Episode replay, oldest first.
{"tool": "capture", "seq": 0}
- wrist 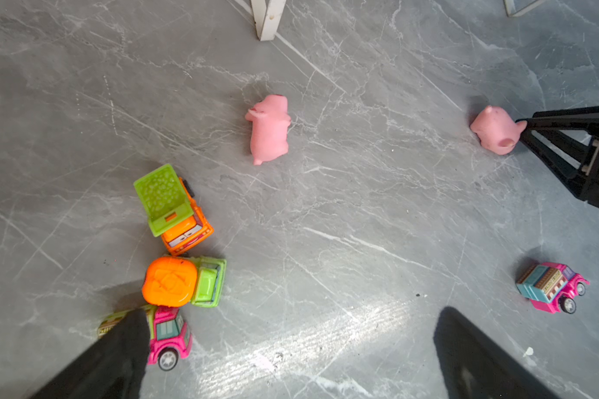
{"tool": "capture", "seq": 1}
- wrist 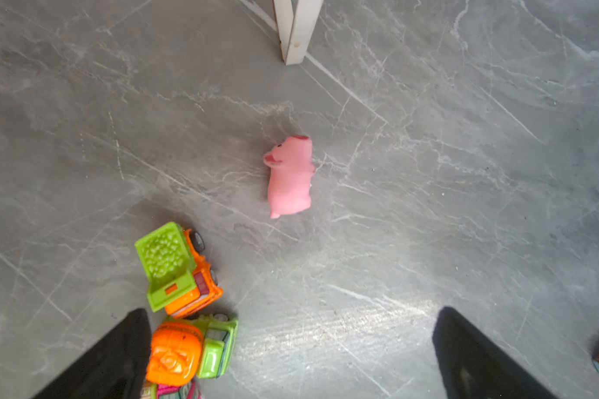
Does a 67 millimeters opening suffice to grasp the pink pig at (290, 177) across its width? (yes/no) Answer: yes
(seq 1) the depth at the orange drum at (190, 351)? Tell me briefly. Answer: The camera is 158 millimeters from the orange drum at (190, 351).
